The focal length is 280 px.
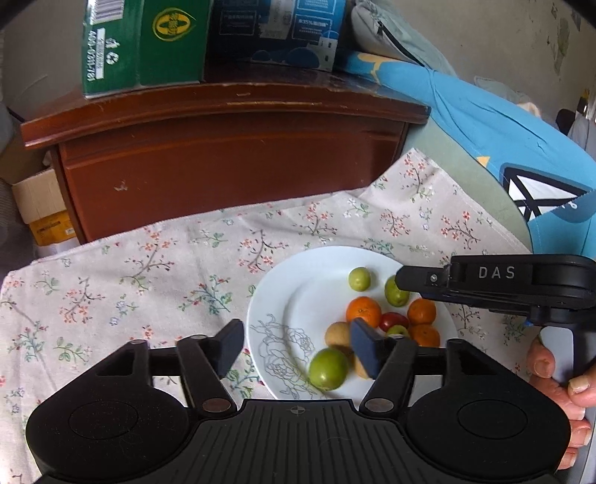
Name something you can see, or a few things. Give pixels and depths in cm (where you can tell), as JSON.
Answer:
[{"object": "green carton", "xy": [145, 44], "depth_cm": 15.4}, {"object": "red tomato", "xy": [392, 319], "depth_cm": 23.8}, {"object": "white plate", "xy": [298, 298], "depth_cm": 26.4}, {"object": "cardboard box", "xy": [40, 208]}, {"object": "green fruit", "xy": [328, 368], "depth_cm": 19.3}, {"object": "blue carton", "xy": [275, 29], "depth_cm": 36.8}]

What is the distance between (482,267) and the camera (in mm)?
120

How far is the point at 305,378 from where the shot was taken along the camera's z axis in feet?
0.672

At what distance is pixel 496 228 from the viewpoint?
276mm

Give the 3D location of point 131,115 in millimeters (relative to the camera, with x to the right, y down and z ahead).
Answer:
(-146, -123, 188)

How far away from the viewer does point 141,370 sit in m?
0.072

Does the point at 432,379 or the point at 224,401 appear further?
the point at 432,379

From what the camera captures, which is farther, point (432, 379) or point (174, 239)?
point (174, 239)

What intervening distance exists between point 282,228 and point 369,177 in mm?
170

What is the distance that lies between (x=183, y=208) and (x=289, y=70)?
0.835ft

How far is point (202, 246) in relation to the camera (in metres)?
0.288

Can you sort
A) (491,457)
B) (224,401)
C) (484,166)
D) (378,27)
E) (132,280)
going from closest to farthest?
1. (491,457)
2. (224,401)
3. (132,280)
4. (484,166)
5. (378,27)

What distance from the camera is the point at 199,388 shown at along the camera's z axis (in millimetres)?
65

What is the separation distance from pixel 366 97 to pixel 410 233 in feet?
0.647

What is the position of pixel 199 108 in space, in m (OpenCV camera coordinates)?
(-0.090, -0.135, 0.216)

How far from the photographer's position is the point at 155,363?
84 millimetres

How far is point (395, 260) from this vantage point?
12.81 inches

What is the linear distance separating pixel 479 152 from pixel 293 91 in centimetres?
24.1
